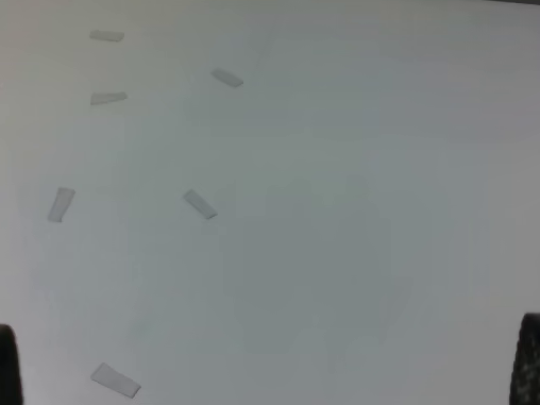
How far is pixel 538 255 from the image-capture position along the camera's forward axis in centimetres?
45.2

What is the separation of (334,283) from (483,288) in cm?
9.6

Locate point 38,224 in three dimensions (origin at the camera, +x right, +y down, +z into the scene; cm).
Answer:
(-16.7, 1.6, 46.5)

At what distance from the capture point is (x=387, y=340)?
40.5cm

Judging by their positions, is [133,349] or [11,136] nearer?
[133,349]

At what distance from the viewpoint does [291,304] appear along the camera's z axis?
0.42 m

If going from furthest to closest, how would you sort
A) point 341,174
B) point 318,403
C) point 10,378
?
point 341,174 → point 318,403 → point 10,378

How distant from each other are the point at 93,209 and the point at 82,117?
0.355ft

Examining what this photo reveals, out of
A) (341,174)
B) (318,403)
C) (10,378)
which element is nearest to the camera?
(10,378)

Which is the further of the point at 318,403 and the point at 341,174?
the point at 341,174

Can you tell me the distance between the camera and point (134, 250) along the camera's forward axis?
45.0 centimetres

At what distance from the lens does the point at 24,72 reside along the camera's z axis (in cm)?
58.5

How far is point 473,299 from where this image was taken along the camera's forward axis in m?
0.43

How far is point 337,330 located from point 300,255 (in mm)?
63

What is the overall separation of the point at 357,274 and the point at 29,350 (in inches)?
8.48

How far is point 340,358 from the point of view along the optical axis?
1.299ft

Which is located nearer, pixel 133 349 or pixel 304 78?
pixel 133 349

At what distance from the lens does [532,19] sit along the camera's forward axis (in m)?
0.65

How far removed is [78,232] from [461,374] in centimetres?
27.2

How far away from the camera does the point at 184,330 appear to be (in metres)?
0.41

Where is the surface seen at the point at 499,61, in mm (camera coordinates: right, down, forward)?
(209, -129, 605)

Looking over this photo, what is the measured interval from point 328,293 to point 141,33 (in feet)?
1.13

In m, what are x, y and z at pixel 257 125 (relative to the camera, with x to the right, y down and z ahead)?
(-0.010, -0.064, 0.541)
